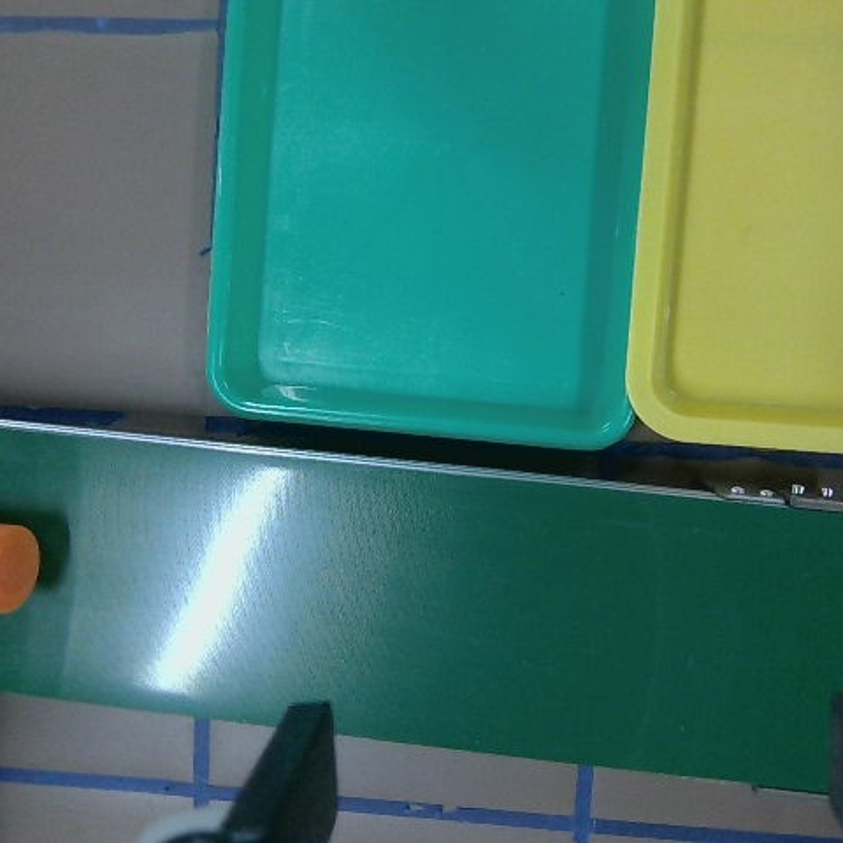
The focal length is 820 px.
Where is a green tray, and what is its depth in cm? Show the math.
Position in the image: (429, 180)
Edges: (217, 203), (635, 225)
Size in pixels = √((635 − 217)² + (225 − 203)²) = 419 px
Physical size ≈ 24.1 cm
Distance from the camera = focal length × physical size ÷ size in pixels = 820 × 24.1 ÷ 419 = 47.2 cm
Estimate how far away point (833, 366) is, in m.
0.478
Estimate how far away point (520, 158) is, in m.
0.479
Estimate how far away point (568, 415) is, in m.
0.485
